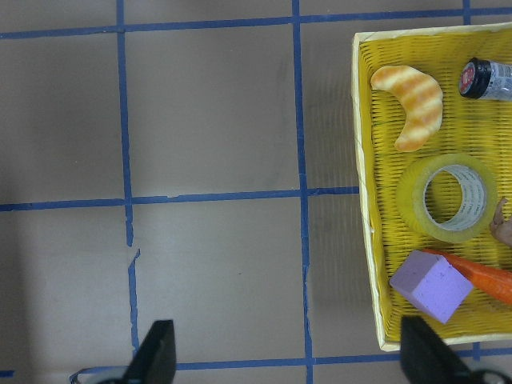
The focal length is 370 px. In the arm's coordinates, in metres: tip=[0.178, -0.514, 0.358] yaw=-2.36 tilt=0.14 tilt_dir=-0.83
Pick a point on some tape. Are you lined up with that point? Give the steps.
Tape: at (474, 216)
Spot straight below the gripper: (267, 243)
Error right in the picture ≈ 0.260 m
Error up in the picture ≈ 0.035 m
Picture right, in the arm's axes = (cos(yaw), sin(yaw)) = (cos(-2.36), sin(-2.36)) = (-0.710, -0.704)
Picture up, in the arm's axes = (-sin(yaw), cos(yaw)) = (0.704, -0.710)
Move = error right * picture right + error up * picture up = 0.260 * (-0.710, -0.704) + 0.035 * (0.704, -0.710) = (-0.160, -0.208) m
Target = tip + move = (0.178, -0.514) + (-0.160, -0.208) = (0.018, -0.722) m
Length of the move = sqrt((-0.160)^2 + (-0.208)^2) = 0.262 m
Lined up (within 0.02 m)? 0.262 >= 0.02, so no
